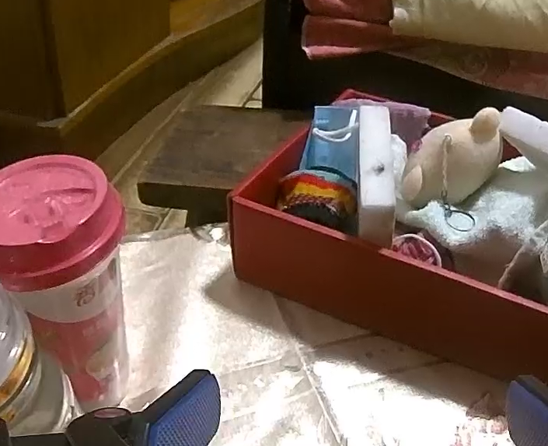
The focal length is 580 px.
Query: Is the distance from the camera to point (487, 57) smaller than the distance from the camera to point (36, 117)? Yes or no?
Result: Yes.
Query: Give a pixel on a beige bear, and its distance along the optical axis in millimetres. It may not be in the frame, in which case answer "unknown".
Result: (451, 162), 365 mm
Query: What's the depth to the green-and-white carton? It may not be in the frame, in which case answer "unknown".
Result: unknown
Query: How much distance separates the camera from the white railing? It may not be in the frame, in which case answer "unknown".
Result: unknown
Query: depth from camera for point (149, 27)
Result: 1005 mm.
